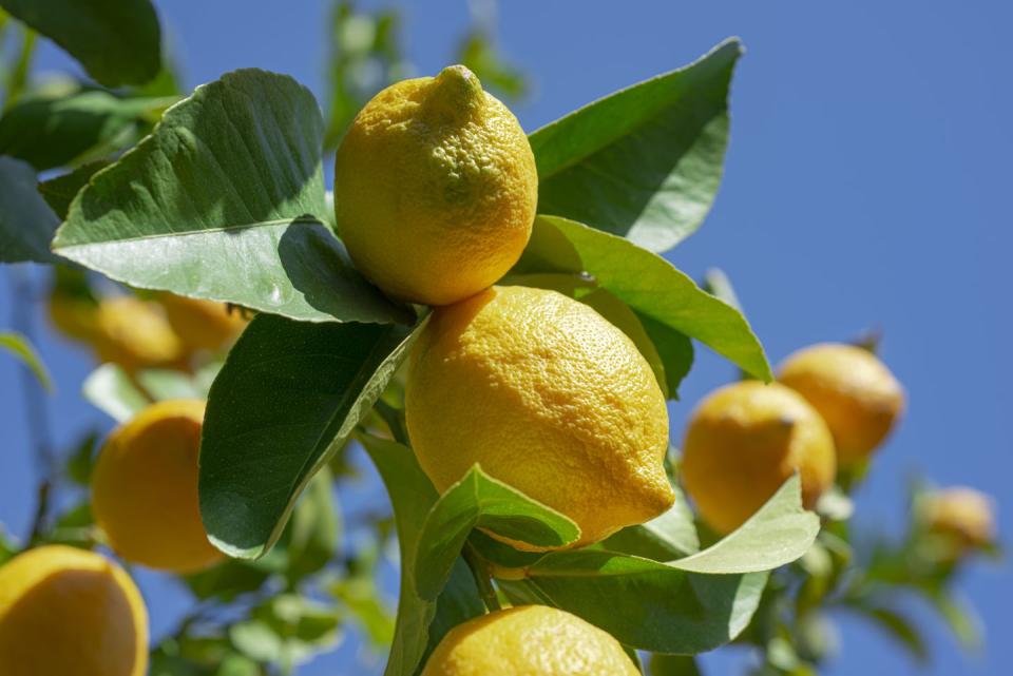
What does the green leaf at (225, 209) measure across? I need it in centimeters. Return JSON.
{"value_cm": 6.0}
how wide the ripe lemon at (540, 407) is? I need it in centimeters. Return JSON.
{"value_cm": 6.3}
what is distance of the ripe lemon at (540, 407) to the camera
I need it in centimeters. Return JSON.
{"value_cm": 43.1}
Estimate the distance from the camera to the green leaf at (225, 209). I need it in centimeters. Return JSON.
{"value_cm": 42.5}
